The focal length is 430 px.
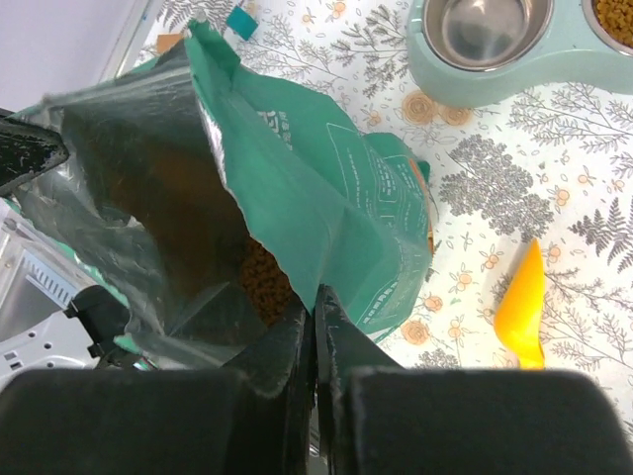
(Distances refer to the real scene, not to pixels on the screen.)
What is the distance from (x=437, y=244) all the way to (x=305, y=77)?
0.26 m

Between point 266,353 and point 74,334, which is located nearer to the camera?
point 266,353

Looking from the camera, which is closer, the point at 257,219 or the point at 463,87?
the point at 257,219

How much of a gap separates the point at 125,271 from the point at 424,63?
1.262ft

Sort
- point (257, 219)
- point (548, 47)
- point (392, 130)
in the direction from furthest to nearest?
point (392, 130), point (548, 47), point (257, 219)

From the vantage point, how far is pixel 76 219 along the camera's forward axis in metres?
0.17

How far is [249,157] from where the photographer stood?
13.5cm

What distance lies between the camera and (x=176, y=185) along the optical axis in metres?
0.20

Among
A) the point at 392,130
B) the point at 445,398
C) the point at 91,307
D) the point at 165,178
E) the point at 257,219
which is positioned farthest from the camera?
the point at 392,130

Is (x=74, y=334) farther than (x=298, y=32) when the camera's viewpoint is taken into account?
No

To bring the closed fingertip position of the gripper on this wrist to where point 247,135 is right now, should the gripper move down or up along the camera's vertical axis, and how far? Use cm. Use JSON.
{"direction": "up", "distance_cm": 5.3}

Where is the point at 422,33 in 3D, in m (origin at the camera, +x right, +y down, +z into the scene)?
(0.108, -0.208, 0.437)

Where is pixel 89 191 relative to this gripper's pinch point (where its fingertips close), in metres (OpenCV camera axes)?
(-0.094, -0.039, 0.028)

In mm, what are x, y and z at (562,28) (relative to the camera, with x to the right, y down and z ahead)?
(229, -195, 397)

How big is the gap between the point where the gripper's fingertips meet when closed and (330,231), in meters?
0.02

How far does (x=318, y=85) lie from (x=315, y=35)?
0.06m

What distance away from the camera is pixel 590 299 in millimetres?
437

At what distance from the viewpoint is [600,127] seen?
434 mm

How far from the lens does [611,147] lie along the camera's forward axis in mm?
431

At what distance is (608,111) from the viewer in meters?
0.43

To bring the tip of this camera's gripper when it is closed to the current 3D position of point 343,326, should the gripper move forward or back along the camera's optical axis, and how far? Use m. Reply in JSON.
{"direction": "back", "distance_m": 0.046}

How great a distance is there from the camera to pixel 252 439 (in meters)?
0.04

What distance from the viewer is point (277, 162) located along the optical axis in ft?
0.47

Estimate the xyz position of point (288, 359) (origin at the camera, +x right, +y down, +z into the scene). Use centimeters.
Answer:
(-0.6, 2.4, 8.3)

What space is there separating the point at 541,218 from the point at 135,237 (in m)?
0.42

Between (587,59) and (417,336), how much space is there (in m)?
0.33

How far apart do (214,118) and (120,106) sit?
0.07 meters
